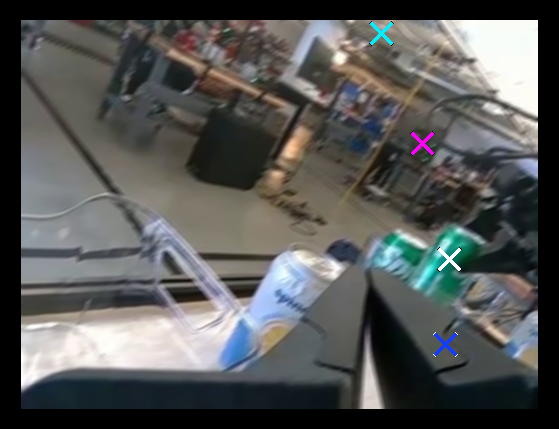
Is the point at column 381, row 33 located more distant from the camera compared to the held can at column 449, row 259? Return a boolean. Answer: True
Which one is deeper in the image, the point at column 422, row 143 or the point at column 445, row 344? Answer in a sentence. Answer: Given the point at column 445, row 344 and the point at column 422, row 143, the farther one from the lens is the point at column 422, row 143.
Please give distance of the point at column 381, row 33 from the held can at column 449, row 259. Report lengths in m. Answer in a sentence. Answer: As the crow flies, the point at column 381, row 33 to the held can at column 449, row 259 is 4.45 meters.
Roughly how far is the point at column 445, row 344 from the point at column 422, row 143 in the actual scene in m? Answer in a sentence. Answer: The vector from the point at column 445, row 344 to the point at column 422, row 143 has a length of 4.82 meters.
